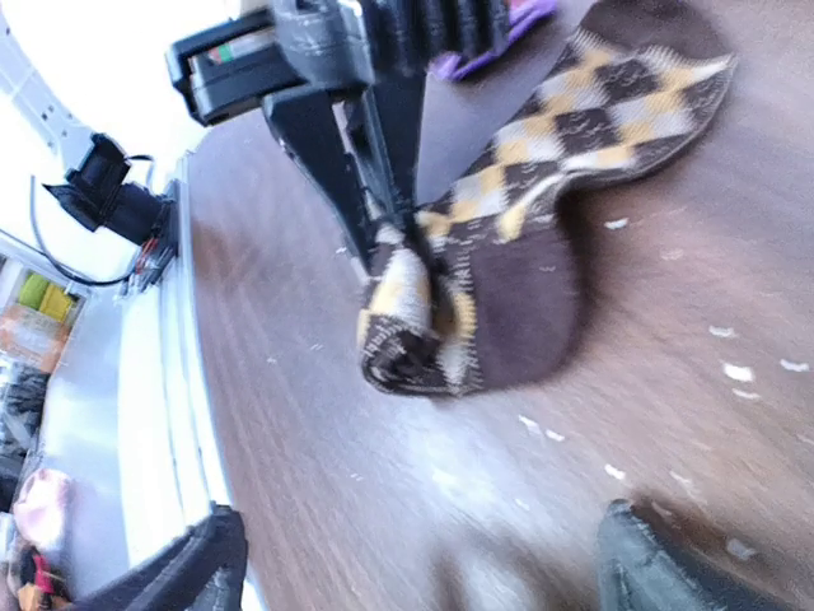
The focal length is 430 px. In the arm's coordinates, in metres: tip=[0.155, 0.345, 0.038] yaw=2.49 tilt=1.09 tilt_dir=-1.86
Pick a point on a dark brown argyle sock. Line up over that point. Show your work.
Dark brown argyle sock: at (637, 83)
Going straight down, the gripper lands at: (480, 534)
Offset right in the picture: about 0.093 m
Offset up in the picture: about 0.149 m
Picture right, in the arm's axes = (cos(yaw), sin(yaw)) = (cos(2.49), sin(2.49)) = (-0.795, 0.606)
Picture up, in the arm's axes = (-sin(yaw), cos(yaw)) = (-0.606, -0.795)
Move = offset right * picture right + offset up * picture up = 0.093 * (-0.795, 0.606) + 0.149 * (-0.606, -0.795) = (-0.164, -0.062) m
Goal = tip + move = (0.155, 0.345) + (-0.164, -0.062) = (-0.009, 0.283) m
Distance to move = sqrt((-0.164)^2 + (-0.062)^2) = 0.175 m
Lined up before moving (within 0.02 m)? 0.175 >= 0.02, so no
